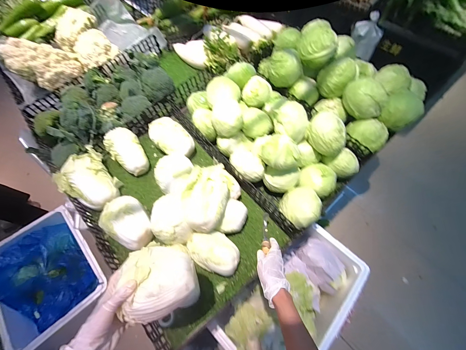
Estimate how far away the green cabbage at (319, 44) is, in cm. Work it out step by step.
Endpoints: (317, 19), (317, 69)
Actual size ≈ 19.7 cm
Apparent size = 69 − 19 = 50 px
Focal length ≈ 210 px
Distance from the camera = focal length × actual size ÷ apparent size = 210 × 19.7 ÷ 50 = 82.7 cm
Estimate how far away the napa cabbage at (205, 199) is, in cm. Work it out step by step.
Endpoints: (205, 167), (205, 233)
Actual size ≈ 19.9 cm
Apparent size = 233 − 167 = 66 px
Distance from the camera = focal length × actual size ÷ apparent size = 210 × 19.9 ÷ 66 = 63.3 cm
